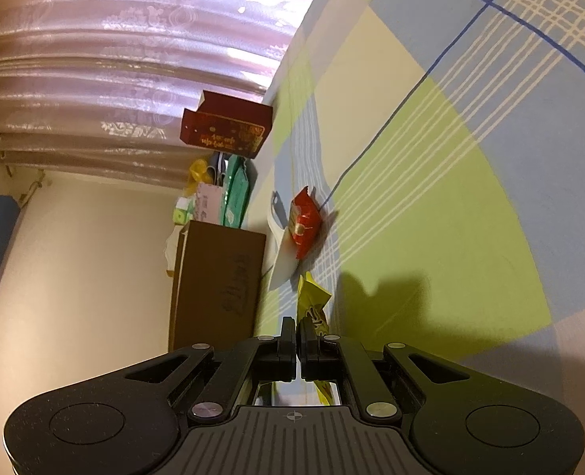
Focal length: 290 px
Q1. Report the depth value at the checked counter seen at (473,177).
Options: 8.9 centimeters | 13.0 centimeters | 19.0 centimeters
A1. 13.0 centimeters

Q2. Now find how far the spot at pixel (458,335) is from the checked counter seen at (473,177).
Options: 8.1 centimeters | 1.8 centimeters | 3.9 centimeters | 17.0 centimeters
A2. 8.1 centimeters

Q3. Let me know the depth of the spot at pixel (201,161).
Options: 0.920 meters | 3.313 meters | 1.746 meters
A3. 1.746 meters

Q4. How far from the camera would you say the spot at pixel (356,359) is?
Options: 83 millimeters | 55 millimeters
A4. 83 millimeters

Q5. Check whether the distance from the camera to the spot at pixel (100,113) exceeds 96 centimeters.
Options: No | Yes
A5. Yes

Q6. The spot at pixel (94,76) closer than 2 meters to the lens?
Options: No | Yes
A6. Yes

